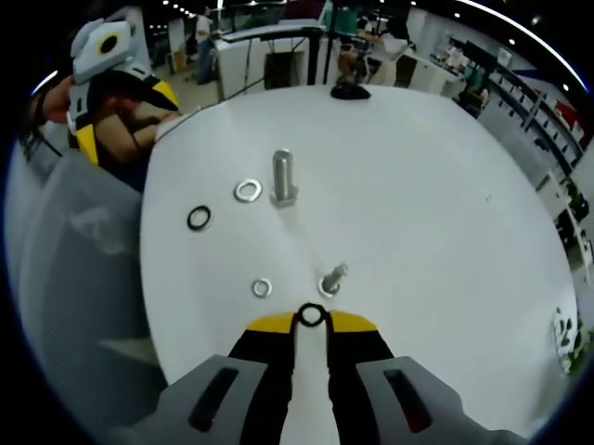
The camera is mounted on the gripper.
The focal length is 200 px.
1. In terms of distance to the camera, which is greater: point (427, 267) or point (437, 355)?
I'd go with point (427, 267).
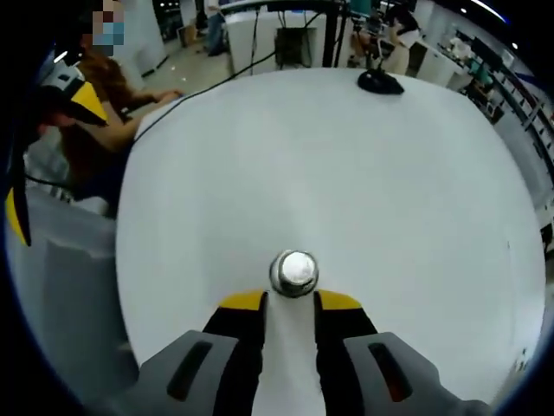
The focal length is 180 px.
2. In terms of distance to the camera, which is greater: point (234, 253) or point (275, 313)?
I'd go with point (234, 253).
